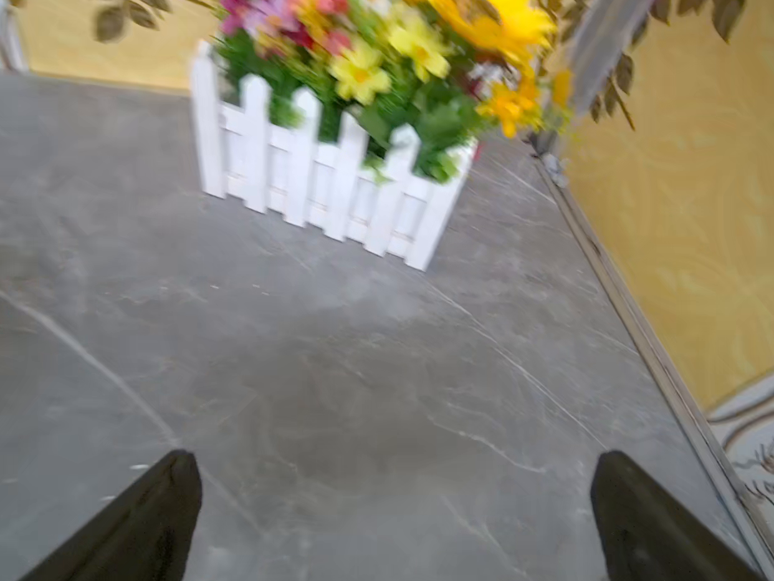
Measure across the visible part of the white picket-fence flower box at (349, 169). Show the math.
Real size ≈ 20.7 cm
Opposite edges: (192, 112), (452, 207)
Size in the image = sqrt((452 - 192)^2 + (207 - 112)^2) = 277 px
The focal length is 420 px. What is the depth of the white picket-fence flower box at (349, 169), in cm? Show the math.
Distance = focal length * real size / size in the image = 420 * 20.7 / 277 = 31.4 cm
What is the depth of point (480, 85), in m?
0.260
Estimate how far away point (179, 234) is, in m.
0.329
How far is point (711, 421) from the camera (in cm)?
38.0
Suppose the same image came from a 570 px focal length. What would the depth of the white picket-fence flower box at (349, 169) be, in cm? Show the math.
Distance = focal length * real size / size in the image = 570 * 20.7 / 277 = 42.6 cm
